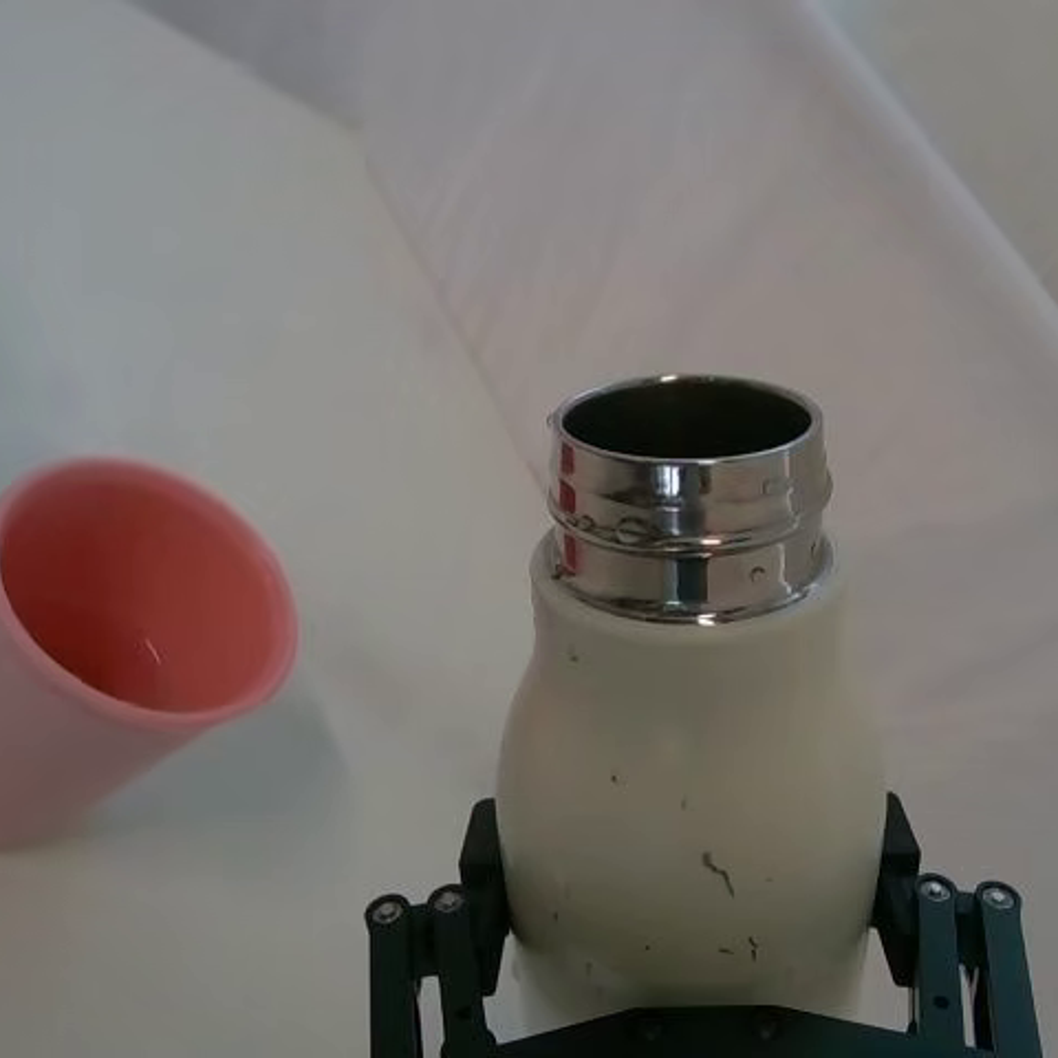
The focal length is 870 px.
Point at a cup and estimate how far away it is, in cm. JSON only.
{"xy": [120, 618], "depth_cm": 22.0}
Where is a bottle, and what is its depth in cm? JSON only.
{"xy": [693, 783], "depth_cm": 12.5}
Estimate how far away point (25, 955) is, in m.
0.20
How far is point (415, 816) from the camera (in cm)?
31.9
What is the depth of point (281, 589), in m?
0.21
